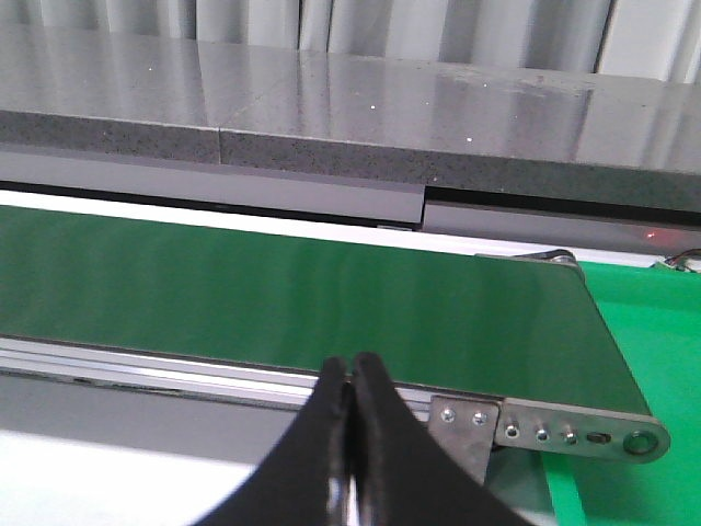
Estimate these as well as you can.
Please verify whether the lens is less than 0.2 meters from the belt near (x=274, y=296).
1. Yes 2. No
2
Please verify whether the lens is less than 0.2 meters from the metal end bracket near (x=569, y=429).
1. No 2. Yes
1
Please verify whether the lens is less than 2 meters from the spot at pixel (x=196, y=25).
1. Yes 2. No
1
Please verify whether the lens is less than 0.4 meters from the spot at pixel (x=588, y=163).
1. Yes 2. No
2
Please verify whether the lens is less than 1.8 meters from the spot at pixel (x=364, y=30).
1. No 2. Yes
2
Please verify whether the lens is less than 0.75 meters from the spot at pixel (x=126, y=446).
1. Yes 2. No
1
